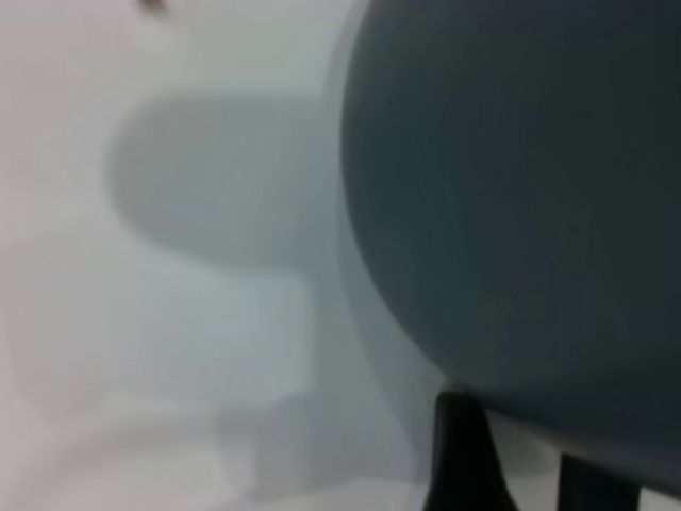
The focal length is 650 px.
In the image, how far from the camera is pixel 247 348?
127 millimetres

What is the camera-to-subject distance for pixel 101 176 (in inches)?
4.61

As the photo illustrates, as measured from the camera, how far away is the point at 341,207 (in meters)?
0.13

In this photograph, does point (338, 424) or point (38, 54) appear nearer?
point (38, 54)

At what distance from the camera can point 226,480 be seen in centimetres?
12.9

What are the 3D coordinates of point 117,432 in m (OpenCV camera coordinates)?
(-0.041, 0.032, 0.123)

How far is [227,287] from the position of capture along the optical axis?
12.5cm

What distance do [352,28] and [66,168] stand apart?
59mm

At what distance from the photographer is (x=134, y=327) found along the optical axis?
12.1 centimetres

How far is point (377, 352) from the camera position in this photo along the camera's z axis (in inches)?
5.24

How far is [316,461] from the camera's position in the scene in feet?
0.43

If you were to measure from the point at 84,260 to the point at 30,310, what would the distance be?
0.042 feet

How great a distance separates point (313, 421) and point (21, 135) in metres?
0.08

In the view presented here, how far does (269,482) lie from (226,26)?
89 millimetres

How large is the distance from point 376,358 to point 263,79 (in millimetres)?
60

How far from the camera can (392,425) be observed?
13.6cm

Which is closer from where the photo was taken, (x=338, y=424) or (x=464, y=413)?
(x=464, y=413)

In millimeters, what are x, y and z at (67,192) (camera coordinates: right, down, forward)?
(-47, -12, 116)

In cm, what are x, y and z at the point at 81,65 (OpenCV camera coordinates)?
(-4.4, -3.4, 11.4)

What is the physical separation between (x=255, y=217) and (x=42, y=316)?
42 mm
